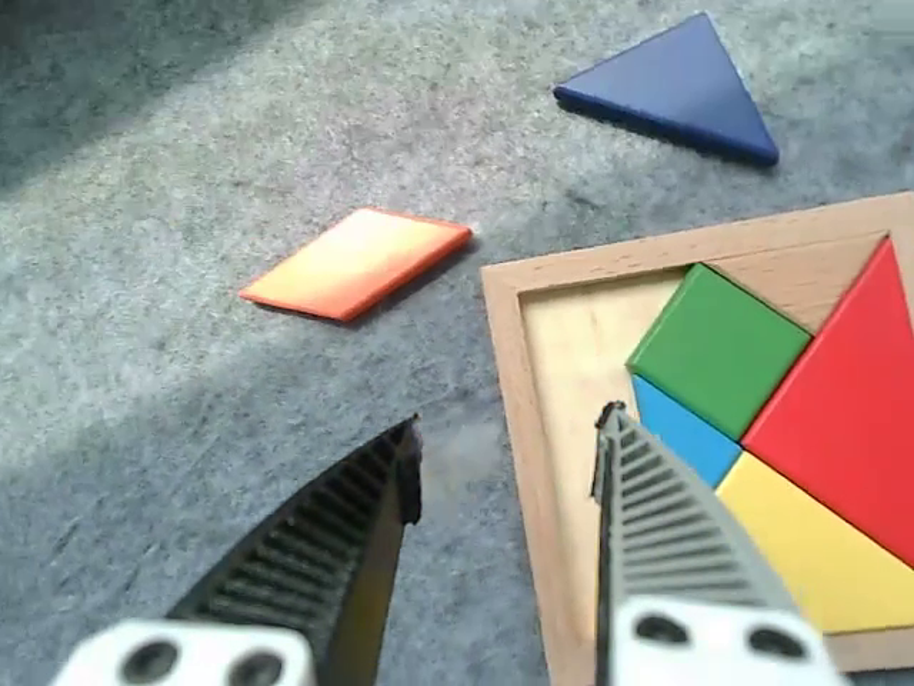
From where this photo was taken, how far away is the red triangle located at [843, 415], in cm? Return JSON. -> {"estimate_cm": 17.0}
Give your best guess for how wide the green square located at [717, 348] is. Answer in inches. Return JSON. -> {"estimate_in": 1.4}
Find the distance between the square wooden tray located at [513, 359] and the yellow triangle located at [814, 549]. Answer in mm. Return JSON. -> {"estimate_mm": 93}
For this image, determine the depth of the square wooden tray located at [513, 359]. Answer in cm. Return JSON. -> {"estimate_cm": 18.5}
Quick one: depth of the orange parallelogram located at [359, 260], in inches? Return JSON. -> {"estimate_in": 7.6}
